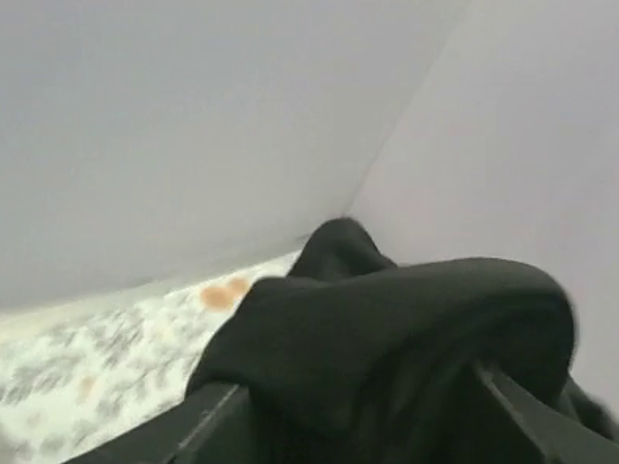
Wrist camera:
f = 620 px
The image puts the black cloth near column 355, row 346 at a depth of 12 cm.
